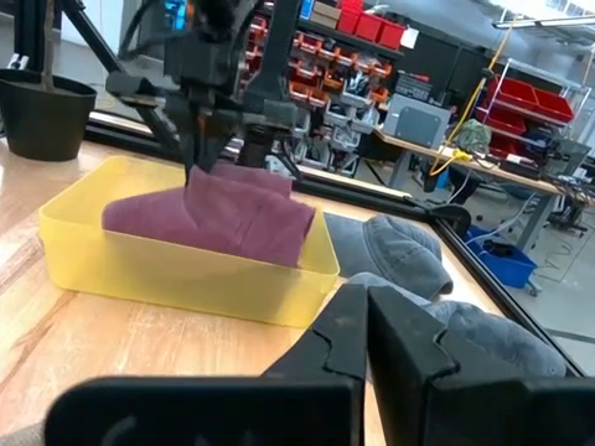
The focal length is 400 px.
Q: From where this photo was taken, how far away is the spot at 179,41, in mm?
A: approximately 347 mm
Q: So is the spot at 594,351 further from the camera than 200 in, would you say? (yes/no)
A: no
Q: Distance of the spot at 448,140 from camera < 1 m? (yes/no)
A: no
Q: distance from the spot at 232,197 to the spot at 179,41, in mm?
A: approximately 141 mm
